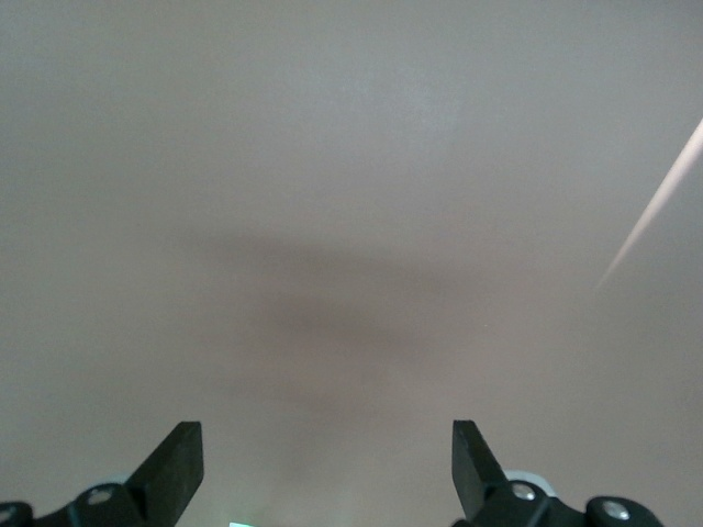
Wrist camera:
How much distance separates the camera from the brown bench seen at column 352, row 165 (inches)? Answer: Maybe 20.5 inches.
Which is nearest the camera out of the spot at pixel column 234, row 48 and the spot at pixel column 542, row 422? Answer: It looks like the spot at pixel column 234, row 48 is nearer.
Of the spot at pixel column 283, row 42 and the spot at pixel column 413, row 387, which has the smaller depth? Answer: The spot at pixel column 283, row 42, I think.
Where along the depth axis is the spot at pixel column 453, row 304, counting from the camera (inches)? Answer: Looks like 21.9 inches.
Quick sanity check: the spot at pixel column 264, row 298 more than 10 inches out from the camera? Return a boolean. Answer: True
